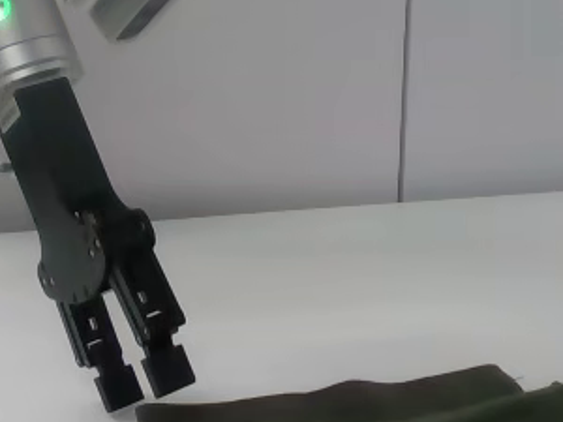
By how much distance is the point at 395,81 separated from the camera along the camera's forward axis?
846mm

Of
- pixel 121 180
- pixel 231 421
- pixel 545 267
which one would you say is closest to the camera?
pixel 231 421

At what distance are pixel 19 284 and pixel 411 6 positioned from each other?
346mm

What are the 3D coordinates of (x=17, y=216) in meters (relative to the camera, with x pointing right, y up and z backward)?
(-0.193, -0.004, -0.824)

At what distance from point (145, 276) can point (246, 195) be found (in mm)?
351

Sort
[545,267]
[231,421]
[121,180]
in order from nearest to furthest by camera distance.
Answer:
1. [231,421]
2. [545,267]
3. [121,180]

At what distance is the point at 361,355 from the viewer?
23.83 inches

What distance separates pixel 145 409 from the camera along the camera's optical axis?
21.63 inches

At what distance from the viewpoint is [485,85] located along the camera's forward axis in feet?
2.823

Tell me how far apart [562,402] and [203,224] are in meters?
0.339

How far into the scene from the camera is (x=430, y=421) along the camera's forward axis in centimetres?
51.3

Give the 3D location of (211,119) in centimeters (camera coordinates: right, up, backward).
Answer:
(-5.1, 6.7, -82.9)

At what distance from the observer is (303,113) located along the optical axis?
2.756 ft

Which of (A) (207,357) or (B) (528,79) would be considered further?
(B) (528,79)

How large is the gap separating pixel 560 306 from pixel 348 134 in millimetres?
242

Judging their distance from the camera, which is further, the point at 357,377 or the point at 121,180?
the point at 121,180

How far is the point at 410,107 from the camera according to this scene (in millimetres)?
854

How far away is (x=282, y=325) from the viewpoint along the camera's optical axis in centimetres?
64.2

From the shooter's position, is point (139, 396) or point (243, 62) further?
point (243, 62)

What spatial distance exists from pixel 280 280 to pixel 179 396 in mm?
160

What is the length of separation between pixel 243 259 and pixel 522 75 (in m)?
0.274

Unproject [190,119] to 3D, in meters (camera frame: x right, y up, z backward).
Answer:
(-0.066, 0.067, -0.826)

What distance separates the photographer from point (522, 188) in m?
0.893
